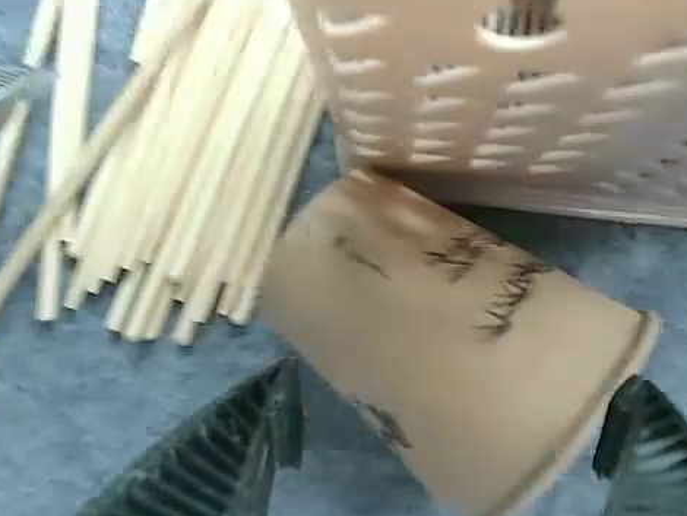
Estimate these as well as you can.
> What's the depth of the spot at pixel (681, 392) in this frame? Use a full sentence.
The spot at pixel (681, 392) sits 20.8 cm from the camera.
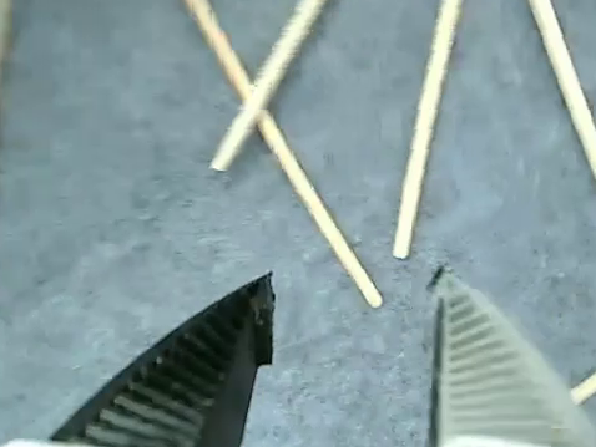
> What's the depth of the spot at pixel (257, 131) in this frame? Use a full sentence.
The spot at pixel (257, 131) sits 21.1 cm from the camera.
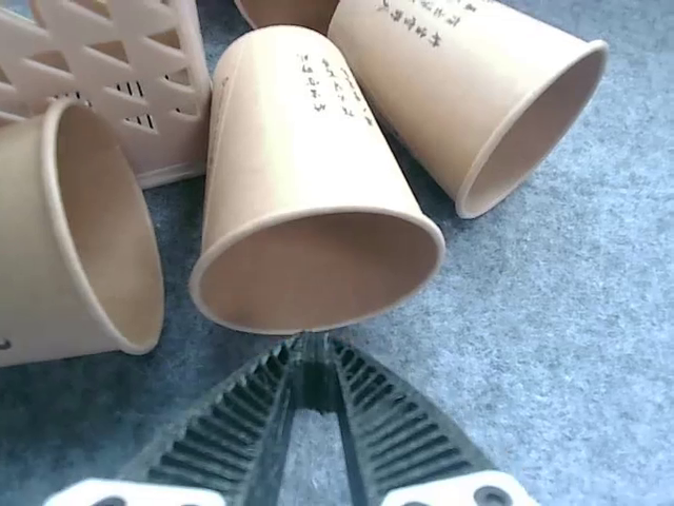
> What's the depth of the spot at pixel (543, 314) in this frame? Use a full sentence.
The spot at pixel (543, 314) sits 18.4 cm from the camera.
